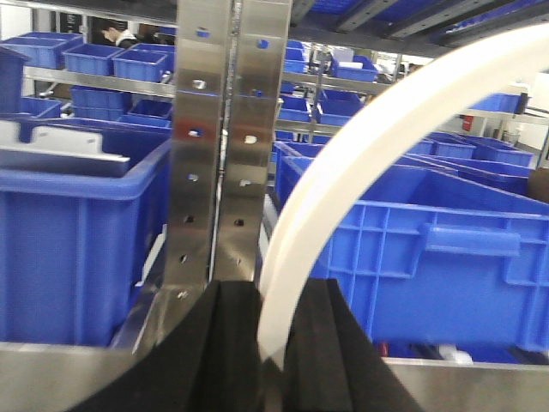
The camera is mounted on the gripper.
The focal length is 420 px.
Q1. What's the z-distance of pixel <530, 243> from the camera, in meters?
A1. It's about 0.450 m away.

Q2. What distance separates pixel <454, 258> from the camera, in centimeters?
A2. I'd estimate 45.5 cm.

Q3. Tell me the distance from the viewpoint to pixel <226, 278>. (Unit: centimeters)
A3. The depth is 46.7 cm.

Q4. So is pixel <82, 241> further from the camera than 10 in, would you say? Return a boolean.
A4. true

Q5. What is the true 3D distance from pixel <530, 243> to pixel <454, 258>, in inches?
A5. I get 3.2 in.

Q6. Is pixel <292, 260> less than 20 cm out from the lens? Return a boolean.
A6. true

